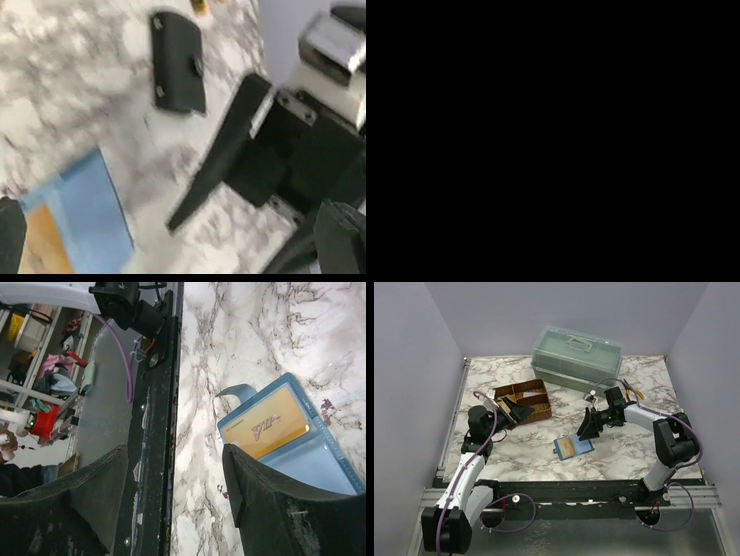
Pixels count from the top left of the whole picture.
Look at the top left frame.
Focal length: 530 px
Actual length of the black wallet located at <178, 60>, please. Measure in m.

0.110 m

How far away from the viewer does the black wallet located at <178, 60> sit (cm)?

56.0 cm

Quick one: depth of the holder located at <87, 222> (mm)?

431 mm

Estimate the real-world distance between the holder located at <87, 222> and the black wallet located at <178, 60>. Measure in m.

0.212 m

